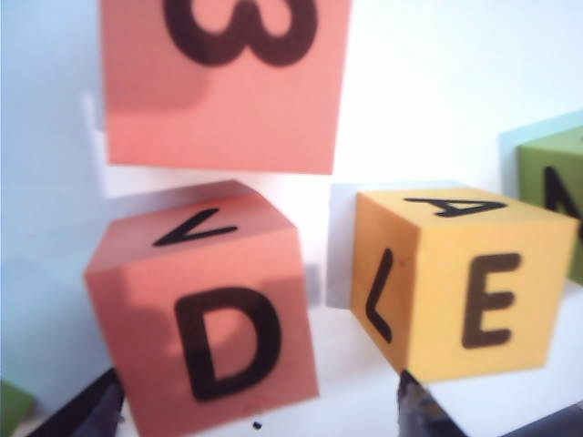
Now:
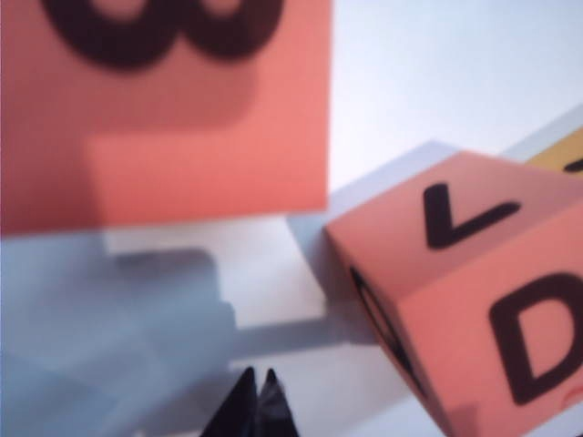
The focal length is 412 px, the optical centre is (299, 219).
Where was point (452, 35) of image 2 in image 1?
[438, 67]
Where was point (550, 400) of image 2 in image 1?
[493, 351]
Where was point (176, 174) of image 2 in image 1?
[233, 139]
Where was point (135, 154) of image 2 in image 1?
[209, 123]
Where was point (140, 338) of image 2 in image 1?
hidden
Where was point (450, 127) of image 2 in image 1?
[433, 139]
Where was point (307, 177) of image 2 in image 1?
[320, 151]
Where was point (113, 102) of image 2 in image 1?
[200, 87]
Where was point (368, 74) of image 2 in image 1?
[371, 91]
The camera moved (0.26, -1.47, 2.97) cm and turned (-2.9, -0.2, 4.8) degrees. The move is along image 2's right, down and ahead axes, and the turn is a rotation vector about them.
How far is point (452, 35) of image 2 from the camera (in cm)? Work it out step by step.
Same point in image 1: (438, 67)
Lens distortion: small
Corrected for the turn = (438, 67) rotated by (2.9, 0.2, -4.8) degrees = (428, 31)
Parallax in x = 428 − 452 = -24 px
Pixels from centre = 428 − 299 = 129 px
Depth = (focal length × move right − pixels from centre × move ahead) / parallax = (412 × 0.26 − 129 × 2.97) / (-24) = (107.12 − 383.13) / (-24) = -276.01 / (-24) = 11.5 cm
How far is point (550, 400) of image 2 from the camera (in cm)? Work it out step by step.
Same point in image 1: (493, 351)
Lens distortion: small
Corrected for the turn = (493, 351) rotated by (2.9, 0.2, -4.8) degrees = (501, 312)
Parallax in y = 312 − 400 = -88 px
Pixels from centre = 312 − 219 = 93 px
Depth = (focal length × move down − pixels from centre × move ahead) / parallax = (412 × (-1.47) − 93 × 2.97) / (-88) = (-605.64 − 276.21) / (-88) = -881.85 / (-88) = 10.0 cm
